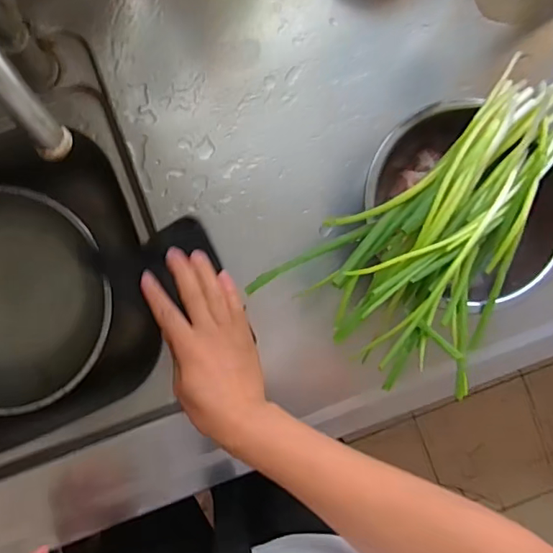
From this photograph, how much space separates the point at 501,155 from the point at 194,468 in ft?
1.458

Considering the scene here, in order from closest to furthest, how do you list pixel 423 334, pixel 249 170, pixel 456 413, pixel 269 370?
pixel 423 334 < pixel 249 170 < pixel 269 370 < pixel 456 413

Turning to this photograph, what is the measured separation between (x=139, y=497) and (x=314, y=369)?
236 mm

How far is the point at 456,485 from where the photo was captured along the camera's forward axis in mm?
1355

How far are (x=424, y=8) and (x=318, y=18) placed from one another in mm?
117

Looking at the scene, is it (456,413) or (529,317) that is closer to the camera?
(529,317)

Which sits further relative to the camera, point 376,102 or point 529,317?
point 529,317

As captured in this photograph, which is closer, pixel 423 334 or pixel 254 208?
pixel 423 334

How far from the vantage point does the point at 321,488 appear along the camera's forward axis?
0.383 meters

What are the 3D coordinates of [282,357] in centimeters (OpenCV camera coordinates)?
(0.3, 8.5, 55.5)

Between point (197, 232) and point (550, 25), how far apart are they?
16.59 inches

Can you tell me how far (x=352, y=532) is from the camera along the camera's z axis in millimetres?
370

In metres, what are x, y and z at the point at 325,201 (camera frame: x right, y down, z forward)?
(0.045, -0.075, 0.517)

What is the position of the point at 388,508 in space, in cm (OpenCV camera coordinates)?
(7.0, 15.0, 35.5)

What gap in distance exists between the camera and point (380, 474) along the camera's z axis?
0.376 meters

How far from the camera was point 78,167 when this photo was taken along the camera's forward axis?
0.632 meters

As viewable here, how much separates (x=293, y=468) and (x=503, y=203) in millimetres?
276

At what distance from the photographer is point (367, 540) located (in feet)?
1.196

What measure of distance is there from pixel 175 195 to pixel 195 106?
0.091 m

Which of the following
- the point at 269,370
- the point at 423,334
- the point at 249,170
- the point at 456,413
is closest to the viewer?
the point at 423,334

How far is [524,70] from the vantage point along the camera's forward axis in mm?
546

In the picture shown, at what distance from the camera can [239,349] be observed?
47.0 centimetres

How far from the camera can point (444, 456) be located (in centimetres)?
135.8
